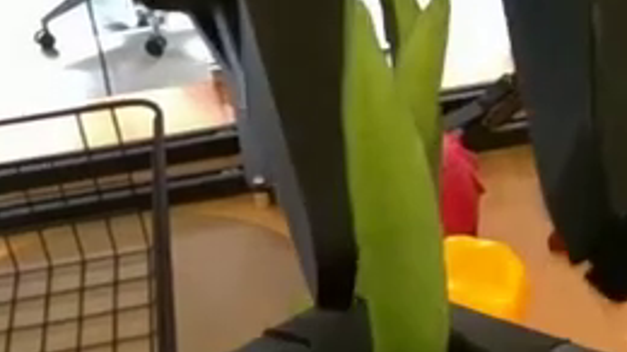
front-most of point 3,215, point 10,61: point 3,215
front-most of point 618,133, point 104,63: point 618,133
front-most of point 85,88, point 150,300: point 150,300
